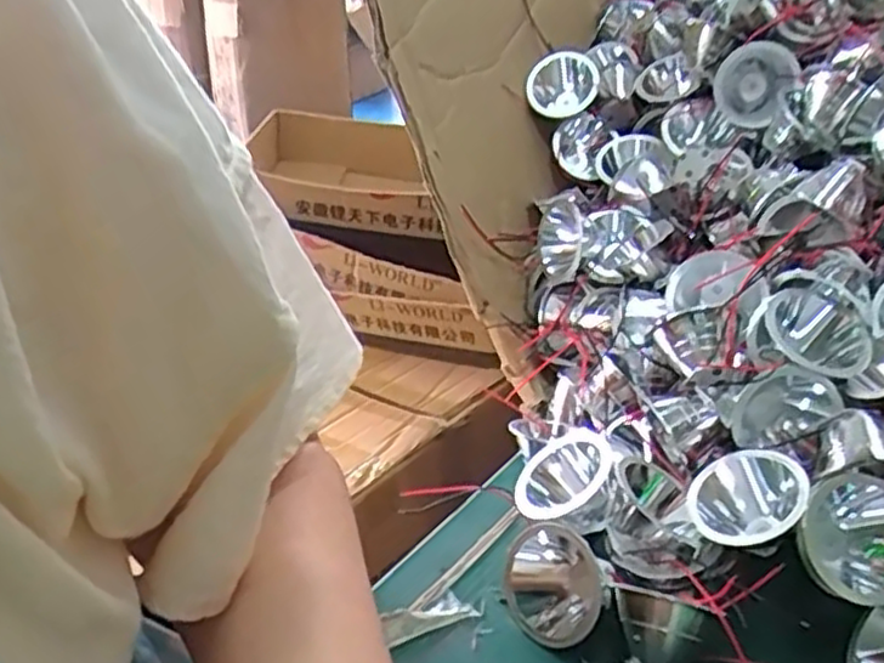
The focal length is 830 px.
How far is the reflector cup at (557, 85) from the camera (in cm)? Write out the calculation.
Opposite edges: (525, 85), (599, 85)
Physical size: about 4.7 cm
Size in the image = 599 - 525 = 74 px
Depth = focal length * physical size / size in the image = 830 * 4.7 / 74 = 52.7 cm
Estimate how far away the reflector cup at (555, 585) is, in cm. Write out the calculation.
Opposite edges: (555, 522), (555, 649)
Physical size: about 4.8 cm
Size in the image = 649 - 522 = 127 px
Depth = focal length * physical size / size in the image = 830 * 4.8 / 127 = 31.4 cm
